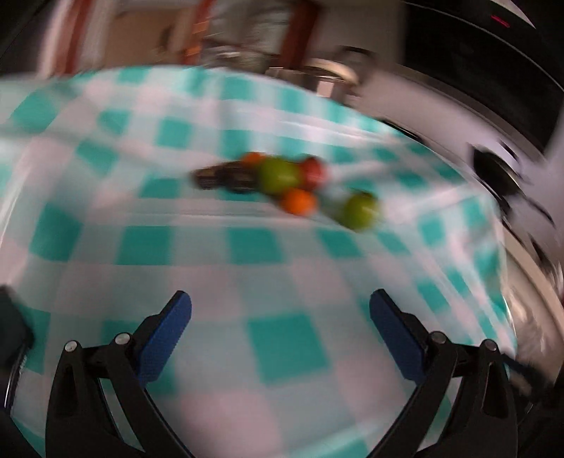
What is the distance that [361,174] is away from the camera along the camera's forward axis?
0.399m

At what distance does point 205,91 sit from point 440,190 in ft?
1.559

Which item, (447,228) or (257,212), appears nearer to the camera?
(257,212)

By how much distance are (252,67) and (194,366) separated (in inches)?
70.89

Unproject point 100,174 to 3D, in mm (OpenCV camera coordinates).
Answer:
(-211, -67, 181)

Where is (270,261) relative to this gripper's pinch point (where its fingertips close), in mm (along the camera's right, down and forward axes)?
(-10, -5, 86)

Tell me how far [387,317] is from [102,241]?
0.244 meters

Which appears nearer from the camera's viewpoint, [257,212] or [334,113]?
[257,212]

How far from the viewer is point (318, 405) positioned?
11.5 cm

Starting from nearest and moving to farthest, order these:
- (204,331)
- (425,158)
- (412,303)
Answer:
(204,331)
(412,303)
(425,158)

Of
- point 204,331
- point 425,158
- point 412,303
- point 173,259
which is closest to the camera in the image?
point 204,331

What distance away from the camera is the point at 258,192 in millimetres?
319

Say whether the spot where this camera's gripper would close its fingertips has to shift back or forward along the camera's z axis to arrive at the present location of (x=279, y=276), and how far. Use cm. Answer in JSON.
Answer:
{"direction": "forward", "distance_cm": 7.4}

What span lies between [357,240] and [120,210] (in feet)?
1.026

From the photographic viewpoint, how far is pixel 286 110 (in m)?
0.373

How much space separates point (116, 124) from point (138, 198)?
5.99 inches

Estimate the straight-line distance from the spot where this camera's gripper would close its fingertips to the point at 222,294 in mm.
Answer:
66

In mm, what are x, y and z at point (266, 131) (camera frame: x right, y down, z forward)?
(-27, -182, 363)

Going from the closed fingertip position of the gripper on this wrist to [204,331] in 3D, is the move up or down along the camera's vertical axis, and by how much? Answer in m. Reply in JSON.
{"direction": "down", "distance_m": 0.039}

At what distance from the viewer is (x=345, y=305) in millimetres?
196

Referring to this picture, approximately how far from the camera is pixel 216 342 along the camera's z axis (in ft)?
0.447

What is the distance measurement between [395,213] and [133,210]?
40.6cm

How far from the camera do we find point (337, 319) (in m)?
0.182

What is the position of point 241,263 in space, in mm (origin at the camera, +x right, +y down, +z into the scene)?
(-38, 31, 203)

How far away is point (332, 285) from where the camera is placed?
0.212 metres

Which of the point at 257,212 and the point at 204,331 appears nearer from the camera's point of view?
the point at 204,331

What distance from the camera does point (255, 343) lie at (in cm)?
14.5
